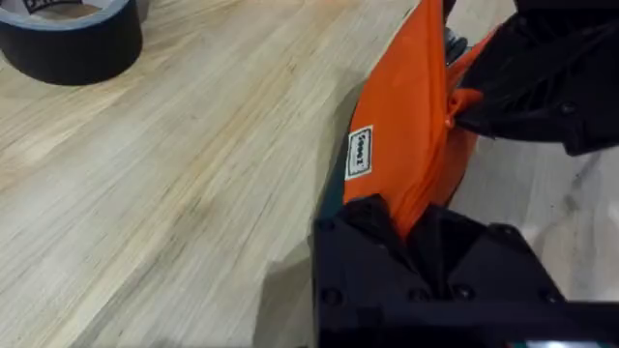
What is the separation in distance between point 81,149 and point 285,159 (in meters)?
0.135

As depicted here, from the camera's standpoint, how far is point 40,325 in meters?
0.181

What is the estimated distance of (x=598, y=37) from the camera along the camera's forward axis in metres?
0.151

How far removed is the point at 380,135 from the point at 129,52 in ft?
0.634

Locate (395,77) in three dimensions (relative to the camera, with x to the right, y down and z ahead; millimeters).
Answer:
(53, -60, 213)

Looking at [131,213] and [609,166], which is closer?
[131,213]

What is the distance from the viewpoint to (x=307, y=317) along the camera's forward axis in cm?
21.6

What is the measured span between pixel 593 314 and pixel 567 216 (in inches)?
10.28

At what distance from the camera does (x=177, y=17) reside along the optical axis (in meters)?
0.304

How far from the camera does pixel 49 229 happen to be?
20.2 centimetres

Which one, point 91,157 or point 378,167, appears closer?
point 378,167

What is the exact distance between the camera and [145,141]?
243 millimetres

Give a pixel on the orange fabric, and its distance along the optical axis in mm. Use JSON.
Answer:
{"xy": [401, 145], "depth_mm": 196}

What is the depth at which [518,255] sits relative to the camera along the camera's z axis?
14.8cm

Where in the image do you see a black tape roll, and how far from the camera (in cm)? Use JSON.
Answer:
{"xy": [67, 39], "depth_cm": 21.7}

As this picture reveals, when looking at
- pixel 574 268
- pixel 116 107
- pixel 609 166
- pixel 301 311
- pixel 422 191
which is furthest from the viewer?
pixel 609 166

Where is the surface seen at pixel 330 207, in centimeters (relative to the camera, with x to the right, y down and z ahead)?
(1.6, 2.0, 23.9)

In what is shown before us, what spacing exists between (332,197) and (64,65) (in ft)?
0.651

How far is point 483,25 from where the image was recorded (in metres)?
0.424
